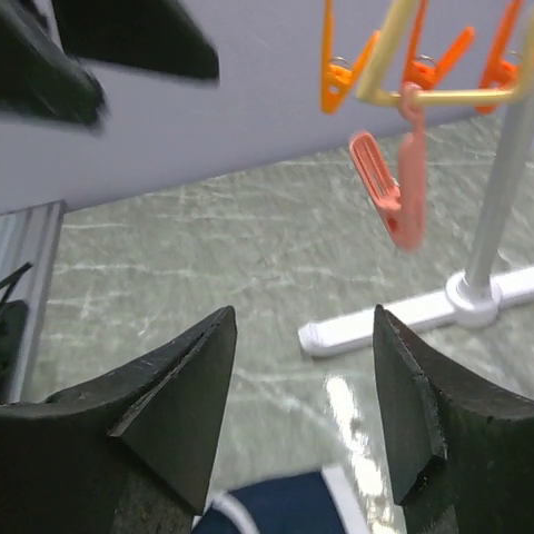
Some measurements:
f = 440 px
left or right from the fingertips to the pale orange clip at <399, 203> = right
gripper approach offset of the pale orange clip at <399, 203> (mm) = 61
